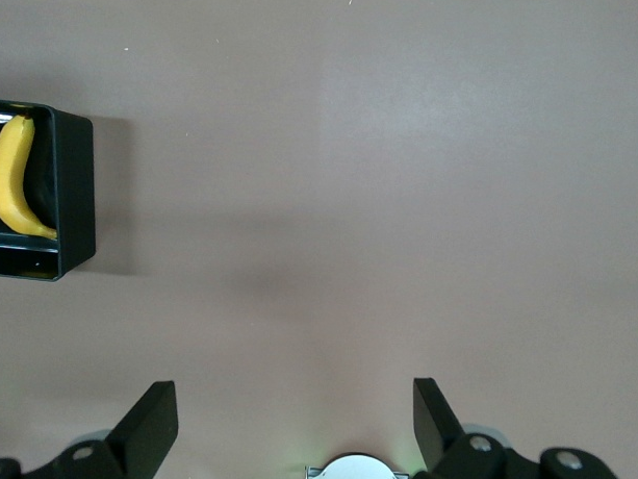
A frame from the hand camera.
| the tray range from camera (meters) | 0.59 |
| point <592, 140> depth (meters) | 0.59 |
